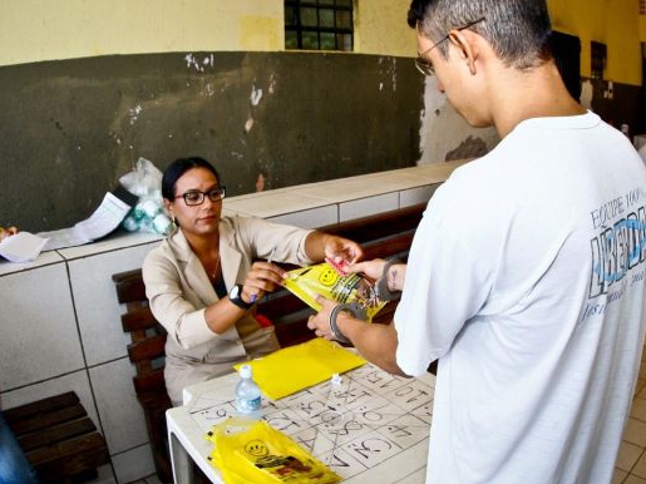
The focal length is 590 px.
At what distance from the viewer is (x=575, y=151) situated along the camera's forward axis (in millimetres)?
1138

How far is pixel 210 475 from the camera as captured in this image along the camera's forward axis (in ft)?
6.10

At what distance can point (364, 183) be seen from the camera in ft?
14.2

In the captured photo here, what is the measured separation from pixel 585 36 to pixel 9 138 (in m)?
10.4

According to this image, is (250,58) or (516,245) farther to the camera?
(250,58)

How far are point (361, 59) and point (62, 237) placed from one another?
14.3 feet

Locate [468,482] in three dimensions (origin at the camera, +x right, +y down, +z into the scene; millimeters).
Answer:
(324, 534, 1320)

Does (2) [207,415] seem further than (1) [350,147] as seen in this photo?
No

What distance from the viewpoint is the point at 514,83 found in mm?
1236

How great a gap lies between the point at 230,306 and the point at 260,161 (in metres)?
3.56

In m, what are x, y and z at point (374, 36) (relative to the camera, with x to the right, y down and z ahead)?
(0.59, -2.35, 6.72)

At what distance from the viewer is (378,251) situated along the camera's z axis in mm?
3769

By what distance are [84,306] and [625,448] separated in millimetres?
3260

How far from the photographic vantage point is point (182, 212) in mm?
2724

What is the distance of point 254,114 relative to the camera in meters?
5.66

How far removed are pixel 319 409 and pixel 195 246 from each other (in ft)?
3.49

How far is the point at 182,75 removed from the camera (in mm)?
5078

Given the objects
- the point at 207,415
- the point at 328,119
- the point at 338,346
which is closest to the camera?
the point at 207,415

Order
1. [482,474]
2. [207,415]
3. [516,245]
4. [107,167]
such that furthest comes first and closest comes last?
[107,167] > [207,415] > [482,474] > [516,245]

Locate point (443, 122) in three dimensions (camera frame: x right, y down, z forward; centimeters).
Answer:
(162, -161, 788)

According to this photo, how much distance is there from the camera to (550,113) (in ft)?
3.96

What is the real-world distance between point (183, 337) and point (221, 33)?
3.64 m
